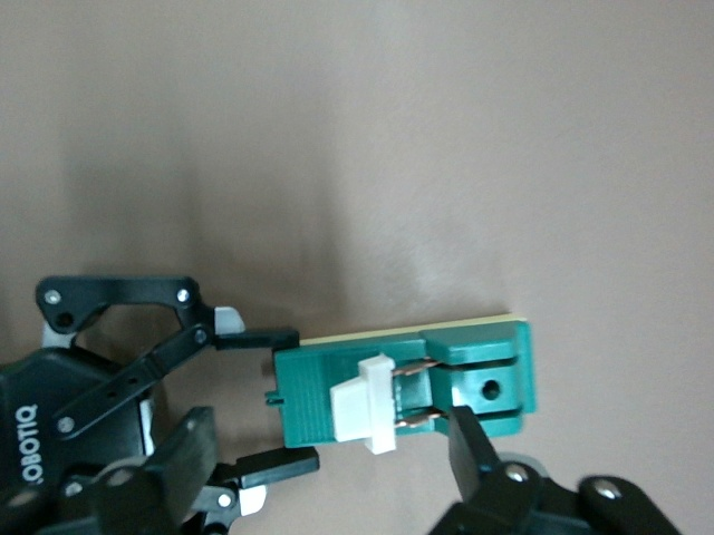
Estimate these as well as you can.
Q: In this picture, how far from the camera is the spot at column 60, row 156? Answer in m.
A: about 0.213 m
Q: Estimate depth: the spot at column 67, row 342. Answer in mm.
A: about 174 mm
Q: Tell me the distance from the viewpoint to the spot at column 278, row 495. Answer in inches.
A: about 8.8 in
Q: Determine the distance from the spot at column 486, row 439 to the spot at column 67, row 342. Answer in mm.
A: about 164 mm
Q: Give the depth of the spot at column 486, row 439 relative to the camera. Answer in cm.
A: about 12.6 cm
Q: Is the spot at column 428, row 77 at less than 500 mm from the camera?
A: yes
